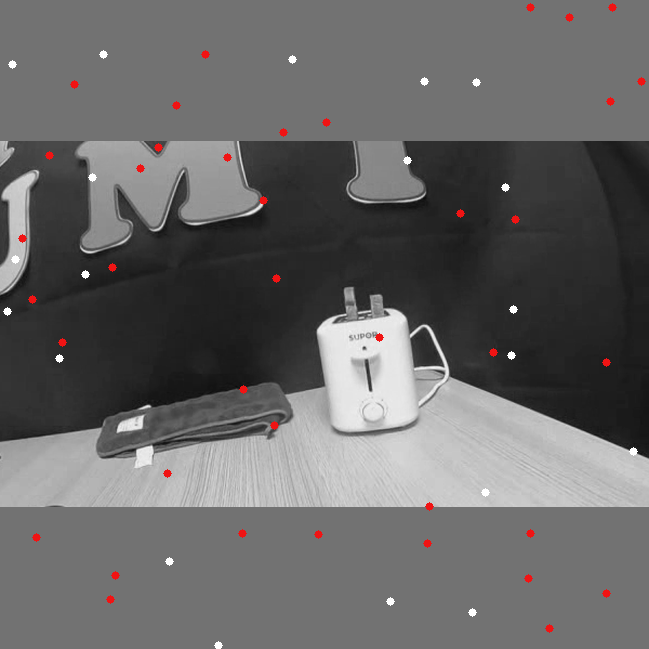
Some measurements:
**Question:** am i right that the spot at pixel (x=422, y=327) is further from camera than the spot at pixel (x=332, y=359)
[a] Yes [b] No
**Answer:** a

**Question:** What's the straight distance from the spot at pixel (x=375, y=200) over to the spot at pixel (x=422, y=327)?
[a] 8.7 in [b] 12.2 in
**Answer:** b

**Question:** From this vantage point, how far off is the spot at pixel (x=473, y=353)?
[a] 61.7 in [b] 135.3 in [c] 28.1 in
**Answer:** c

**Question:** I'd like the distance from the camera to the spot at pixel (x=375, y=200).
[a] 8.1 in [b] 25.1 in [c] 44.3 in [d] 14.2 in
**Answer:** b

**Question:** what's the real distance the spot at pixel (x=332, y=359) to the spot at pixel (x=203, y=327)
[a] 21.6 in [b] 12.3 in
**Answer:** b

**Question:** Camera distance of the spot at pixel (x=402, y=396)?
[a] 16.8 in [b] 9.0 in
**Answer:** a

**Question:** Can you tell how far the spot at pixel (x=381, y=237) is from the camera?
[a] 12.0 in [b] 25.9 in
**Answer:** b

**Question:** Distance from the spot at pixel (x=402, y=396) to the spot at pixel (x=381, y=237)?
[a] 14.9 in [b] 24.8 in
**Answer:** a

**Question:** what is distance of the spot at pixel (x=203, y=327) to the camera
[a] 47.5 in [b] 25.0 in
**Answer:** b

